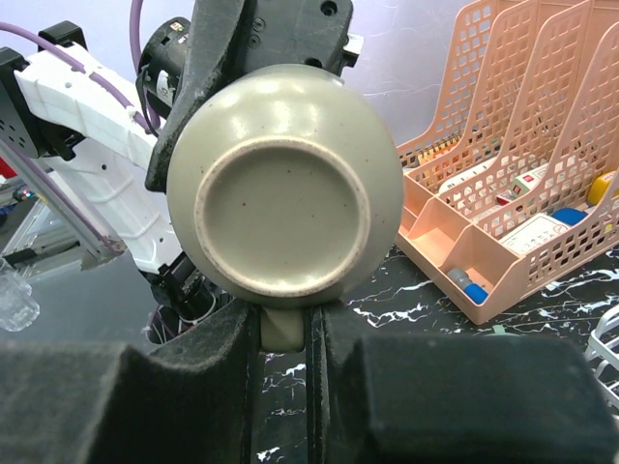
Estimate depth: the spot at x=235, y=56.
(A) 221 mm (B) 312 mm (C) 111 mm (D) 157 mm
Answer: D
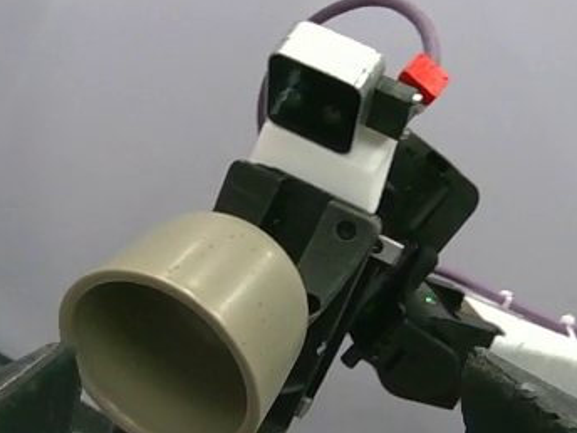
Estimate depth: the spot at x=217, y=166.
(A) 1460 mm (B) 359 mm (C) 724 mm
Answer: C
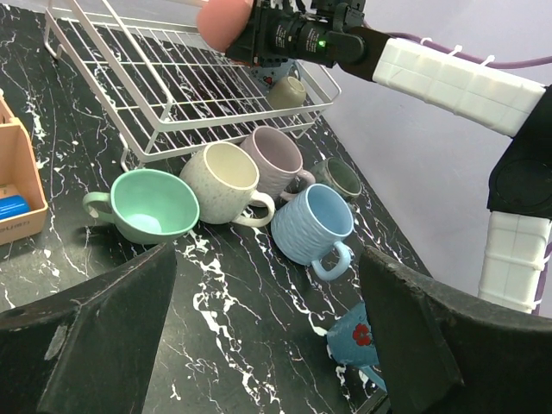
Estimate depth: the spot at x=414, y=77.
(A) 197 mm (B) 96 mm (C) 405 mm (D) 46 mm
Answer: C
